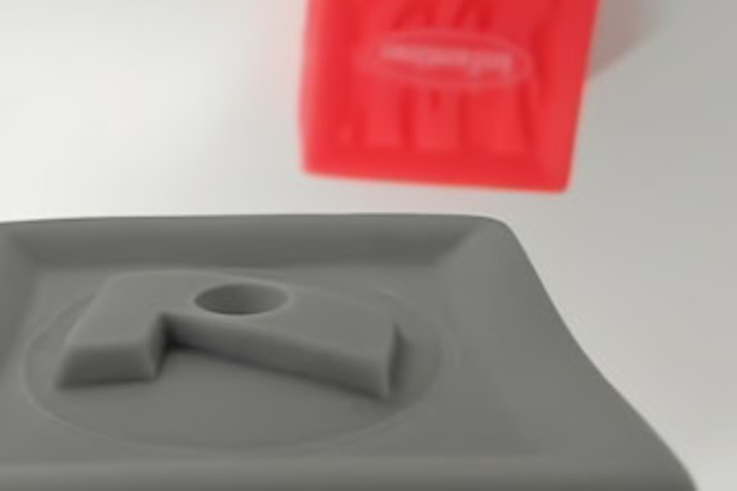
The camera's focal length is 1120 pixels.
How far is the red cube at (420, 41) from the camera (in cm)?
22.1
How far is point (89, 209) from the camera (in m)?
0.28
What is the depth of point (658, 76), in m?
0.27
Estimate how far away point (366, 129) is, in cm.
22.4
